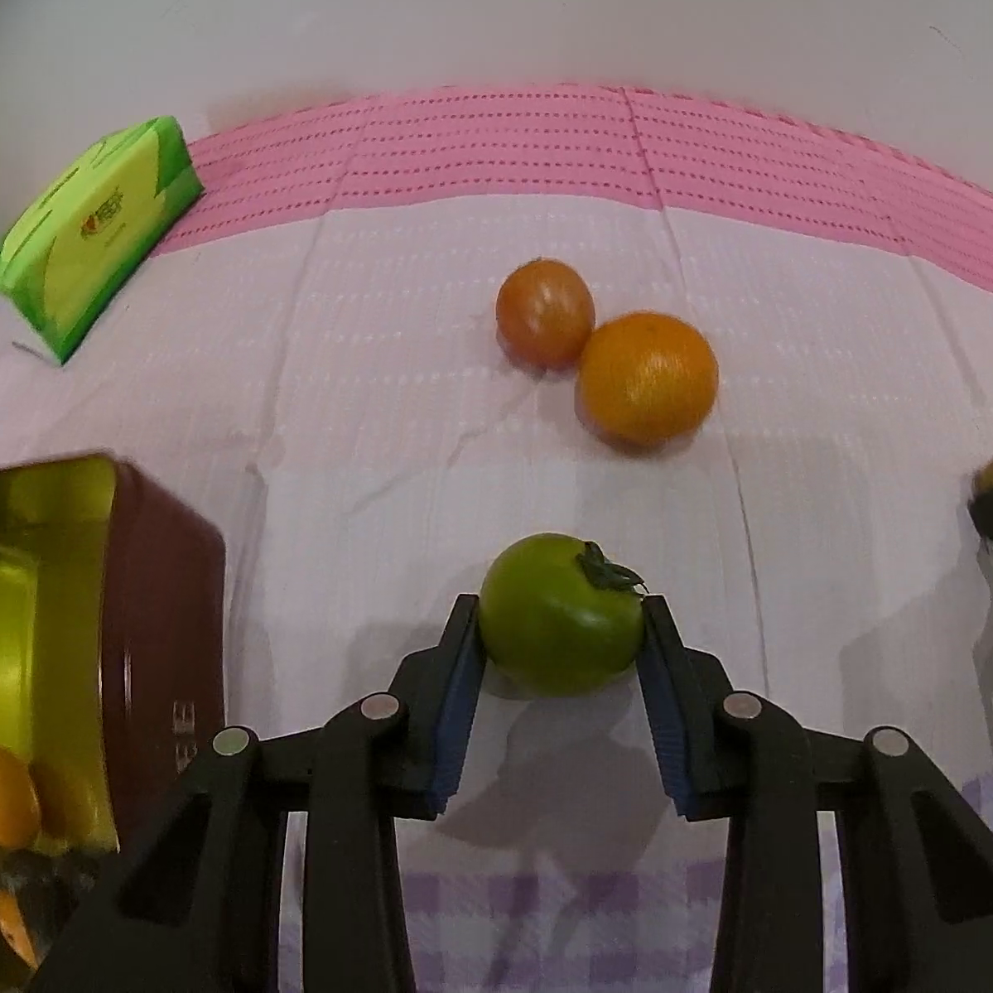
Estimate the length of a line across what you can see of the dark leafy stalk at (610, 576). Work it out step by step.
Actual size: about 1.3 cm
Edges: (579, 554), (632, 592)
Size in the image = sqrt((632 - 579)^2 + (592 - 554)^2) = 65 px
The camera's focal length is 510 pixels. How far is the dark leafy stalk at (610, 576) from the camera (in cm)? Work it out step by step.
Depth = focal length * actual size / size in the image = 510 * 1.3 / 65 = 10.2 cm
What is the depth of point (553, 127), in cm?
23.0
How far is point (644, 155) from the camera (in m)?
0.224
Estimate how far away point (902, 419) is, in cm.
16.4
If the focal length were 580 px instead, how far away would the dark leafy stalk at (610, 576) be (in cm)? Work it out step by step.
Depth = focal length * actual size / size in the image = 580 * 1.3 / 65 = 11.6 cm
